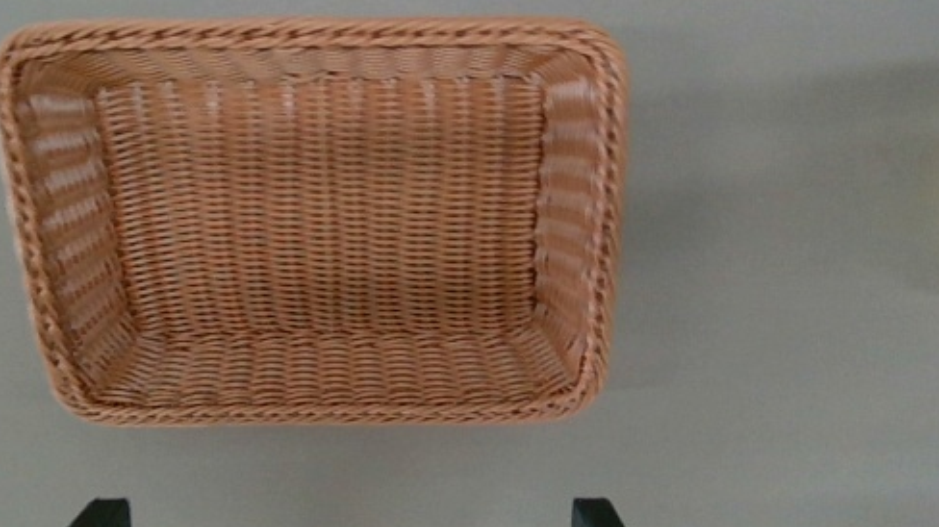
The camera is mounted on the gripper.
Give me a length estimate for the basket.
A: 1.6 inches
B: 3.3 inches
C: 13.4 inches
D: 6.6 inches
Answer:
C
